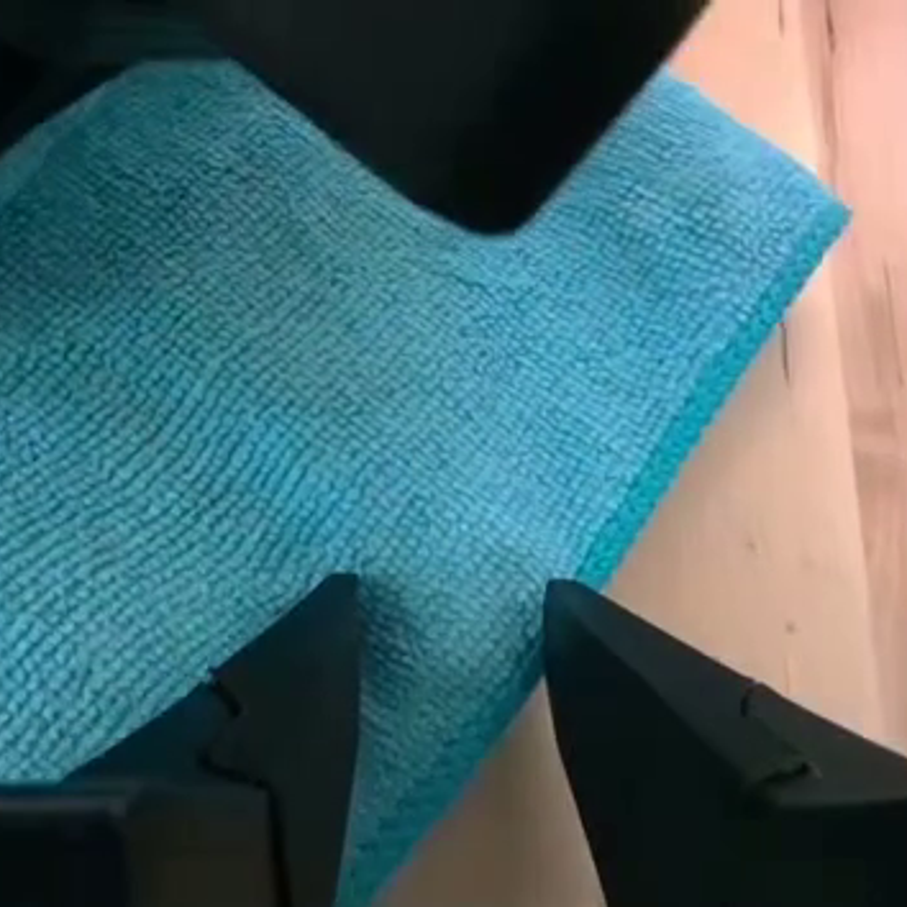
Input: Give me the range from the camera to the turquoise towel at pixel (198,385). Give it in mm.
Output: 117 millimetres
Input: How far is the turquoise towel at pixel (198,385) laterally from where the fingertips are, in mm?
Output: left 35 millimetres
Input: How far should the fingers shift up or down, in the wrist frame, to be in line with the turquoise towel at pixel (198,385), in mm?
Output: up 27 millimetres
